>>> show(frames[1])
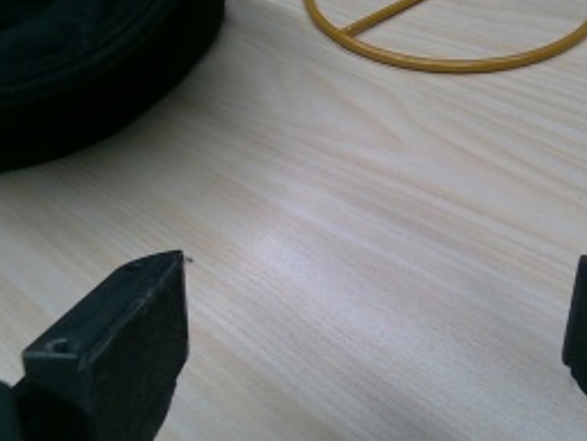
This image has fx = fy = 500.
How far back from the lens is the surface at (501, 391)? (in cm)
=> Around 13.6 centimeters.
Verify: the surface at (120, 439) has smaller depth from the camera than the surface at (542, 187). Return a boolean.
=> True
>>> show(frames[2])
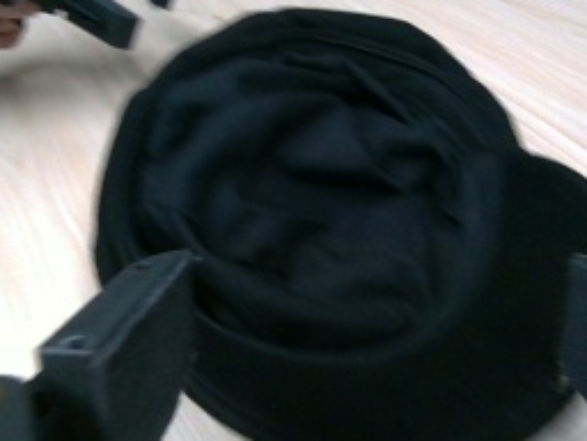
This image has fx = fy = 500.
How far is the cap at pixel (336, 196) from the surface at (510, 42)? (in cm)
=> approx 25.5 centimeters
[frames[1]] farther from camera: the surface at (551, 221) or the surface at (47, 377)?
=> The surface at (551, 221), it's more distant.
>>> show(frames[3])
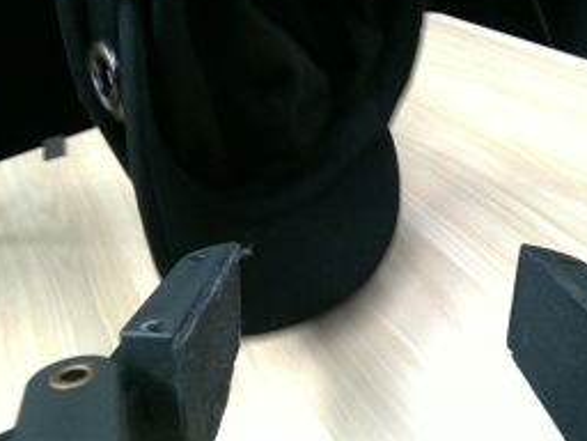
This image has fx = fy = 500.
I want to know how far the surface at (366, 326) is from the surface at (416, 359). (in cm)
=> Best guess: 3.6 centimeters.
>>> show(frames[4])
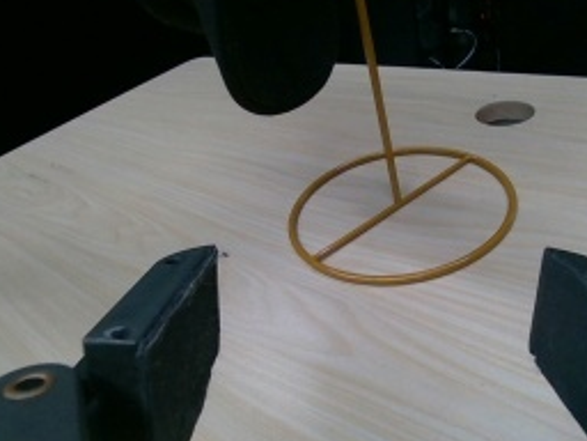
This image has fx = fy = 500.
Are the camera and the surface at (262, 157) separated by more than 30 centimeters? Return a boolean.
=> True
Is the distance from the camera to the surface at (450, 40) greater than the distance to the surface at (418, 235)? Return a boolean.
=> True
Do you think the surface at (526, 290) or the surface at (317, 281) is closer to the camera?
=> Should be the surface at (526, 290).
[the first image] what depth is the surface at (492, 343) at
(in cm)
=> Depth: 14.6 centimeters.
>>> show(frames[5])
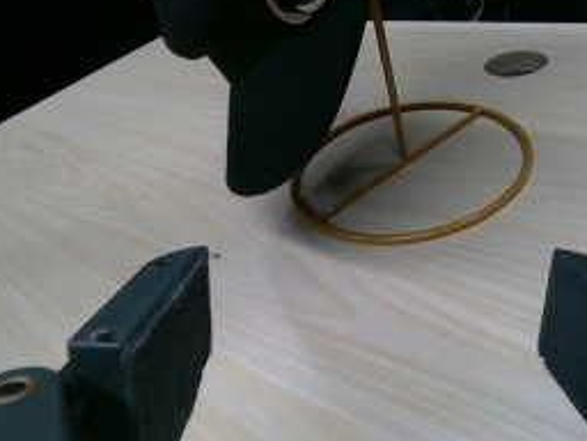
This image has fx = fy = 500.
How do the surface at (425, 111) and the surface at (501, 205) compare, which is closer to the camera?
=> The surface at (501, 205), by the look of it.
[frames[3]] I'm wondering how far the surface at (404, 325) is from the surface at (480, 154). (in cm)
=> 18.8 centimeters or so.
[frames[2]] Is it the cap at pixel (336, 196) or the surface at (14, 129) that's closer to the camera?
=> Going with the cap at pixel (336, 196).
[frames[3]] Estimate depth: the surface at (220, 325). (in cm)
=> It's about 8.8 centimeters away.
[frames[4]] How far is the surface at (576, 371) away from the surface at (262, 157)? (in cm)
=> I'd say 40.8 centimeters.
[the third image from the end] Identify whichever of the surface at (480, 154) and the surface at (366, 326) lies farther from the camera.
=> The surface at (480, 154).
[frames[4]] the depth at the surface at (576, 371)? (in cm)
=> 8.3 centimeters, roughly.
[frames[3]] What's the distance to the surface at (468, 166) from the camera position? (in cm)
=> Maybe 39.4 centimeters.
